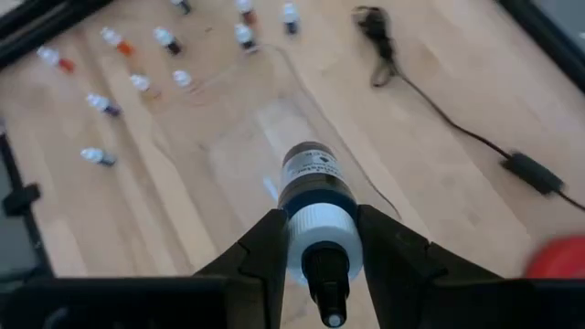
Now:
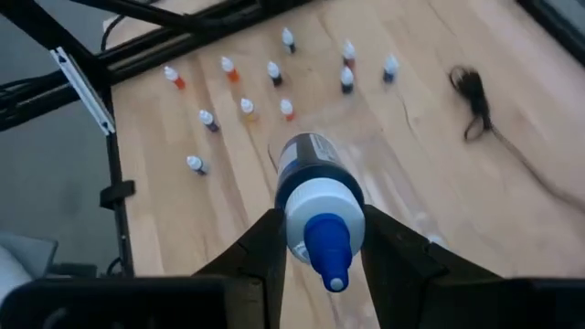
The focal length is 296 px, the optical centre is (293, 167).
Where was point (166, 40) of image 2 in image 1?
[43, 13]
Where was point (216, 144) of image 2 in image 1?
[119, 129]
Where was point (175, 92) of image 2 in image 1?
[63, 77]
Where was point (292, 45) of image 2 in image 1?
[183, 3]
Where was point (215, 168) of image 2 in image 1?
[122, 156]
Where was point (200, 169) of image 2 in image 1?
[103, 161]
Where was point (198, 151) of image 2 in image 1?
[102, 139]
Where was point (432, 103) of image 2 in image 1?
[339, 51]
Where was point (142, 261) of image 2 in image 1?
[63, 268]
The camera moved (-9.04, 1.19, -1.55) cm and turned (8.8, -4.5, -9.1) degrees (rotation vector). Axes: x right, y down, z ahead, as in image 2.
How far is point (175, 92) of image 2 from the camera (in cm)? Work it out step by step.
Same point in image 1: (63, 77)
Lens distortion: small
With the camera's turn undone = (63, 77) rotated by (-8.8, 4.5, 9.1) degrees = (118, 98)
Disparity in x = 118 − 175 = -57 px
Pixels from centre = 118 − 293 = -175 px
Depth = (focal length × move right − pixels from centre × move ahead) ÷ disparity = (296 × (-9.04) − (-175) × (-1.55)) ÷ (-57) = (-2675.84 − 271.25) ÷ (-57) = -2947.09 ÷ (-57) = 51.7 cm
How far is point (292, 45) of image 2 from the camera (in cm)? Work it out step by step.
Same point in image 1: (183, 3)
Lens distortion: small
With the camera's turn undone = (183, 3) rotated by (-8.8, 4.5, 9.1) degrees = (237, 49)
Disparity in x = 237 − 292 = -55 px
Pixels from centre = 237 − 293 = -56 px
Depth = (focal length × move right − pixels from centre × move ahead) ÷ disparity = (296 × (-9.04) − (-56) × (-1.55)) ÷ (-55) = (-2675.84 − 86.8) ÷ (-55) = -2762.64 ÷ (-55) = 50.2 cm
